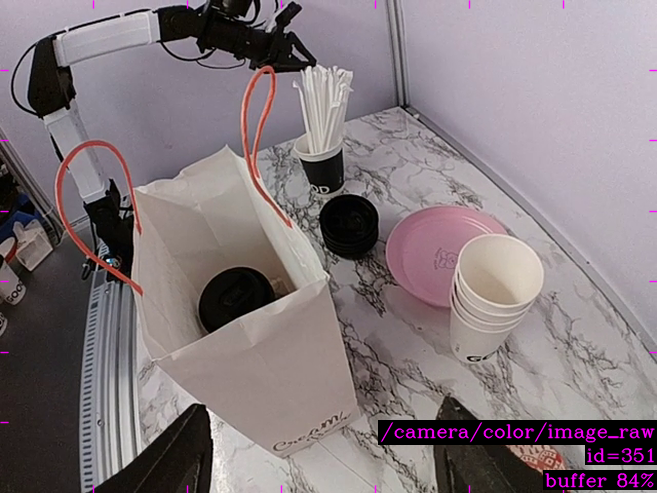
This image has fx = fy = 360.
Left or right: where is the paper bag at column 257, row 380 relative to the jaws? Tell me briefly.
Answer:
Going by the photo, left.
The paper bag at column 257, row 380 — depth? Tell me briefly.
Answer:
About 228 mm.
